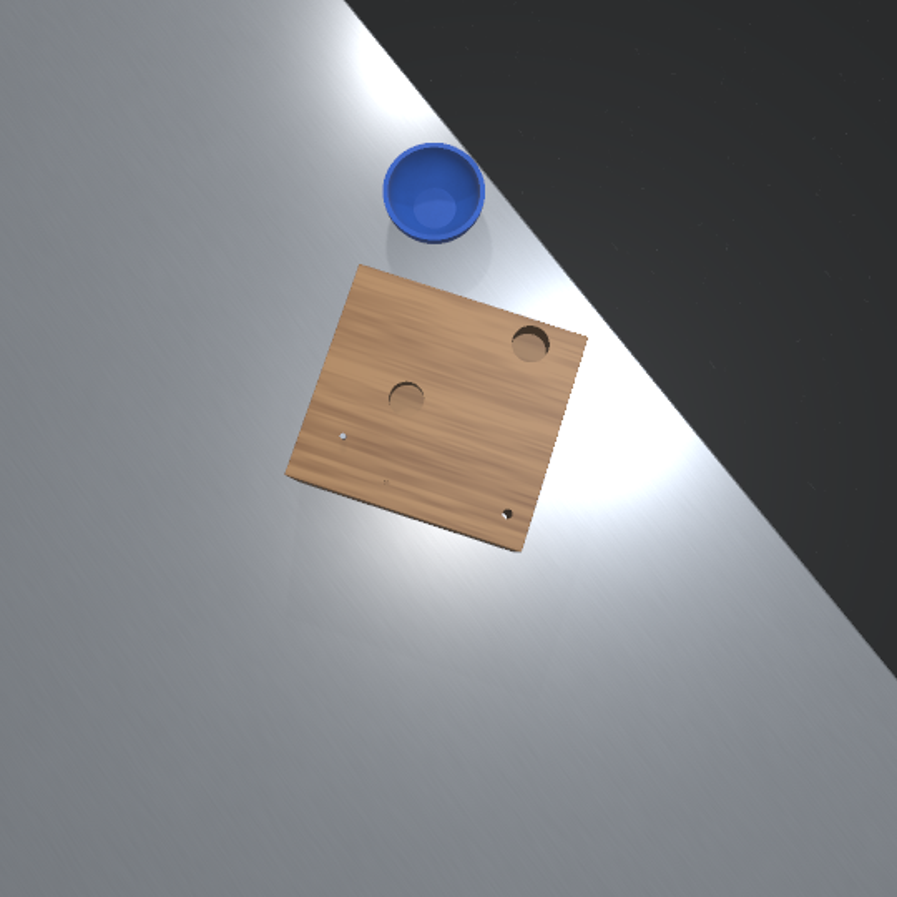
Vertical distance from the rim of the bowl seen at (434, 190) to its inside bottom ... 3.4 cm
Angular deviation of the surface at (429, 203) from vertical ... 90°
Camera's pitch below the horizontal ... 83°
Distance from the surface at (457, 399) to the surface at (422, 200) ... 19.9 cm
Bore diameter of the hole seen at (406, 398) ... 2.7 cm
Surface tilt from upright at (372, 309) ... 90°
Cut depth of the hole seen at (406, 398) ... 1.3 cm
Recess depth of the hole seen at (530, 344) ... 2.3 cm
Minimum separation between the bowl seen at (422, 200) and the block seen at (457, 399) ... 4.5 cm
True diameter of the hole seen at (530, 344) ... 2.9 cm
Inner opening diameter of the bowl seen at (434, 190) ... 7.6 cm
